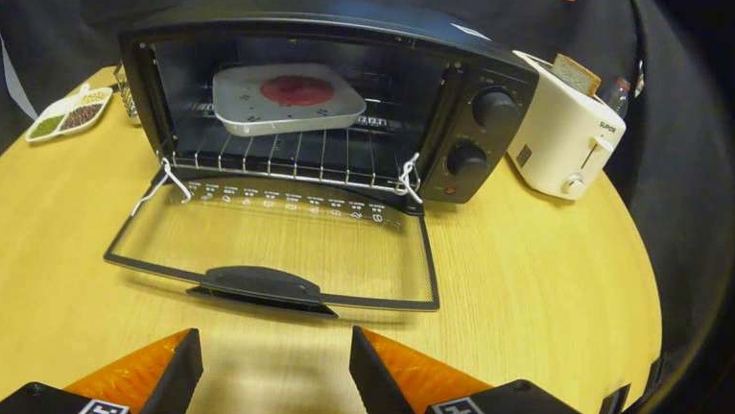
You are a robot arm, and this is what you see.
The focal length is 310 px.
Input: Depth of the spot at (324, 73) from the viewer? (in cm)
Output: Approximately 34.1 cm.
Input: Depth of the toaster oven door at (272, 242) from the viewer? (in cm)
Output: Approximately 24.7 cm.
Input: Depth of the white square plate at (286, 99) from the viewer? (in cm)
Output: Approximately 28.7 cm.
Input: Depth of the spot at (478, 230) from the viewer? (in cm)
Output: Approximately 31.6 cm.
